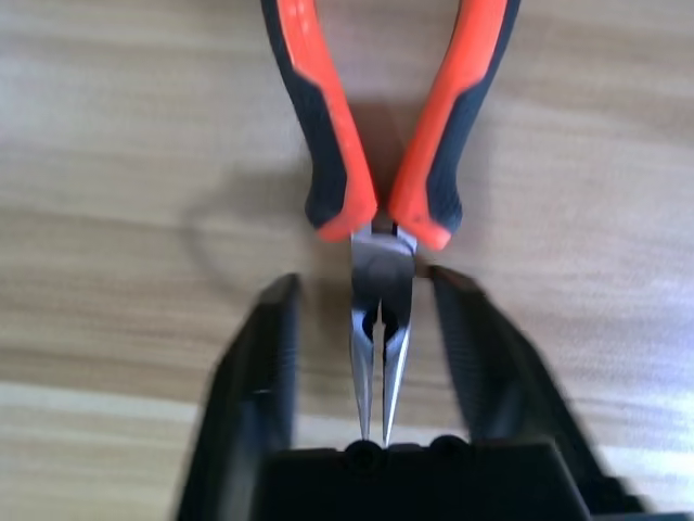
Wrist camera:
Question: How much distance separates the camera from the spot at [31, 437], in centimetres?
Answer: 15.0

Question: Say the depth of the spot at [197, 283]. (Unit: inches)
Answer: 5.4

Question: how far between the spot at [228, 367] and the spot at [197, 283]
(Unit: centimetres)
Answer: 5.8

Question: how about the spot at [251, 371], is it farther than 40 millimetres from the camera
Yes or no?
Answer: yes

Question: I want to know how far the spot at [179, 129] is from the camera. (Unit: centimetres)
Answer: 12.4

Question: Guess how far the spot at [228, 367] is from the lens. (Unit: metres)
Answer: 0.087

